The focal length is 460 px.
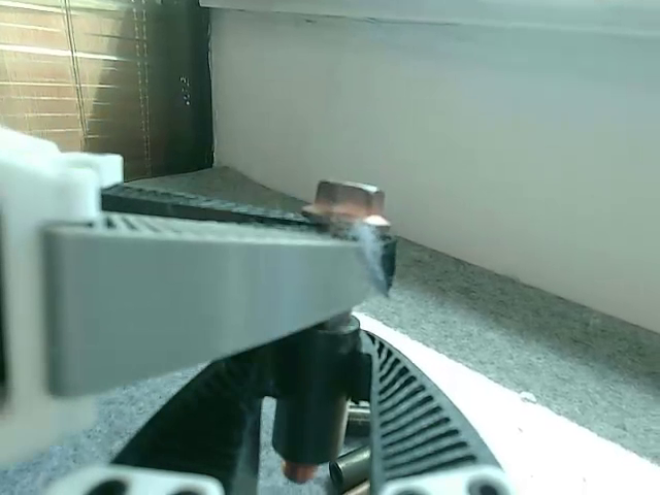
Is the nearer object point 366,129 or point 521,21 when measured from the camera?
point 521,21

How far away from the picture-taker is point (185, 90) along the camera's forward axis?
0.73m

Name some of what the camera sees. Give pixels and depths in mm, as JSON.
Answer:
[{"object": "dark sleeve", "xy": [310, 396], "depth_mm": 116}]

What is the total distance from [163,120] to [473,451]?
747 millimetres

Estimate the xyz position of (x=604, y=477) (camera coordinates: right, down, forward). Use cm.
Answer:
(15.4, 13.5, 27.2)

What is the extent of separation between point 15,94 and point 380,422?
692mm

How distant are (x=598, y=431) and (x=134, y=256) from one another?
1.099 feet

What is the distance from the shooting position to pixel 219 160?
2.589ft

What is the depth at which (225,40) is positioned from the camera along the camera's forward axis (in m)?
0.70

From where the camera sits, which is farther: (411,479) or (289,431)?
(289,431)

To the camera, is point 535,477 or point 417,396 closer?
point 417,396

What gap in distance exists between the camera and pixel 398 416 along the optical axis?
9.1cm

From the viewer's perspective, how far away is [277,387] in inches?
4.70

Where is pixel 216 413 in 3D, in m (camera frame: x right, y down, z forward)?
(-0.025, 0.032, 0.091)

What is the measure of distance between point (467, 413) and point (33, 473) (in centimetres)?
25.7

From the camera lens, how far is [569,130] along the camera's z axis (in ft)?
1.39

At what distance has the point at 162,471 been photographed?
0.250ft

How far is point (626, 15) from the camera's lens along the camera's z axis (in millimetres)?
351
